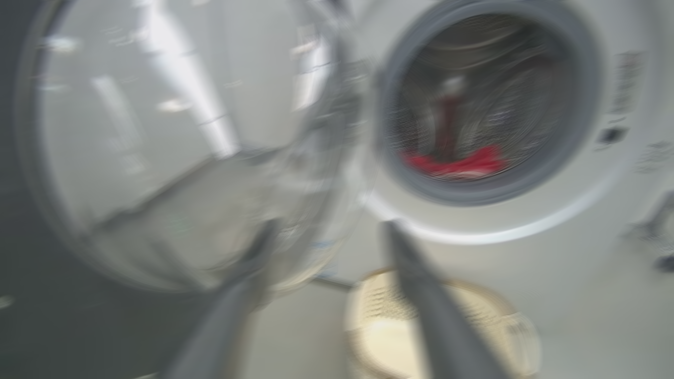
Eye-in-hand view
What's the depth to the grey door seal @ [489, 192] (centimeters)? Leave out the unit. 43
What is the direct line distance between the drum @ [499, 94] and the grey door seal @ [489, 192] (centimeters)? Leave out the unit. 28
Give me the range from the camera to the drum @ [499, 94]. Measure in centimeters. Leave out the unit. 57
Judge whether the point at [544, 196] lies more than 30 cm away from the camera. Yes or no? yes
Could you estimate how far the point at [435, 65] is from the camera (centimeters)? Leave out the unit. 64
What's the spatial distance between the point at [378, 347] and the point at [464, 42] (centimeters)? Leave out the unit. 66
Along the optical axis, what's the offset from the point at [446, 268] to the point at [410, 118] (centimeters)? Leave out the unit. 21
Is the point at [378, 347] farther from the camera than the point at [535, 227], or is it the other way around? point at [378, 347]
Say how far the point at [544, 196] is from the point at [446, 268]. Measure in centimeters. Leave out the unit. 21
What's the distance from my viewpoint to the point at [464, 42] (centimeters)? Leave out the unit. 54
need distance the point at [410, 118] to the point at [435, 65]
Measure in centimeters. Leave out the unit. 15
